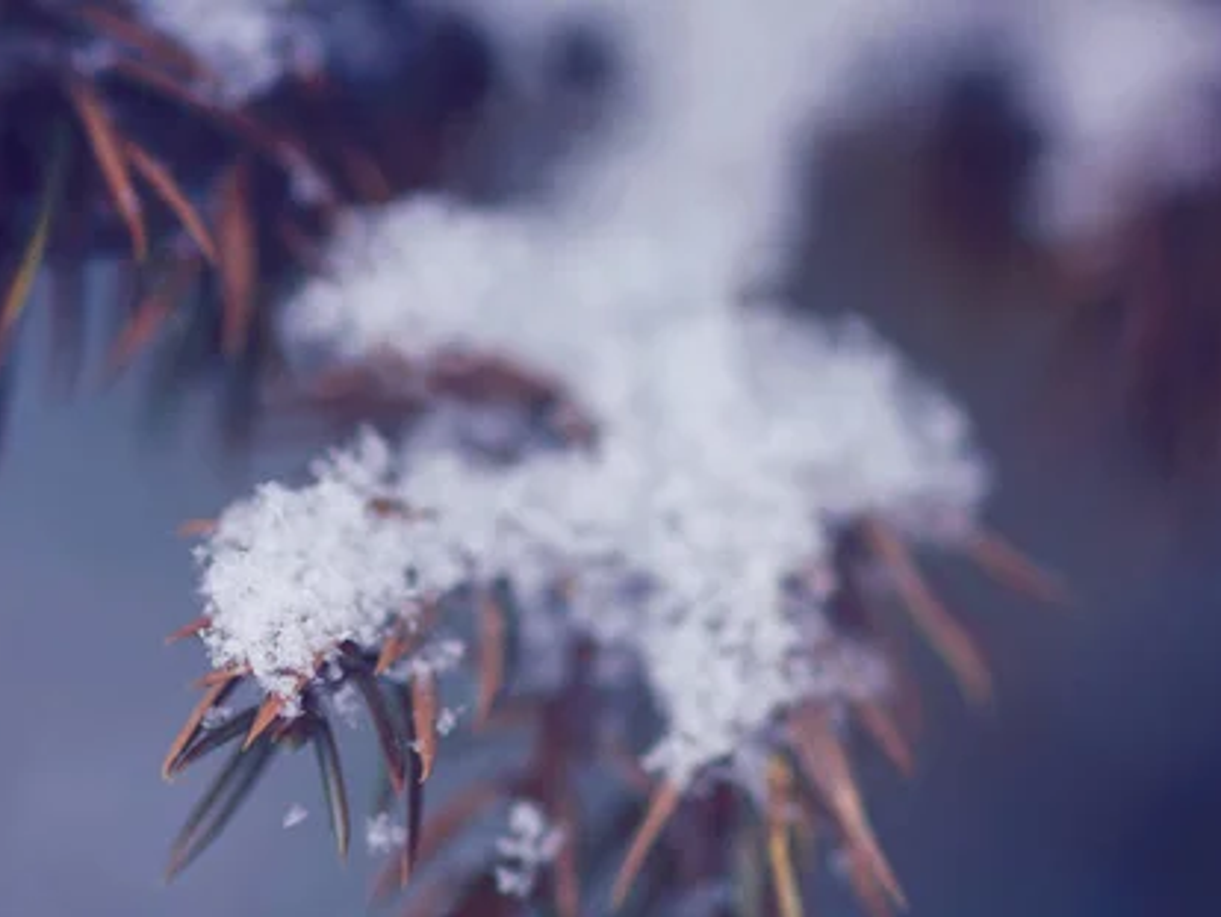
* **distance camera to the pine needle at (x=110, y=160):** 8.9 cm.
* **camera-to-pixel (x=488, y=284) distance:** 10.7 cm.
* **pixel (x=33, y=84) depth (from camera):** 9.2 cm.
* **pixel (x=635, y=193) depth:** 12.2 cm.
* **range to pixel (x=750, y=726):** 9.3 cm.
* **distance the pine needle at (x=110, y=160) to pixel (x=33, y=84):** 0.8 cm.
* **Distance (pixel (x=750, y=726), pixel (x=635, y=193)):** 4.9 cm.
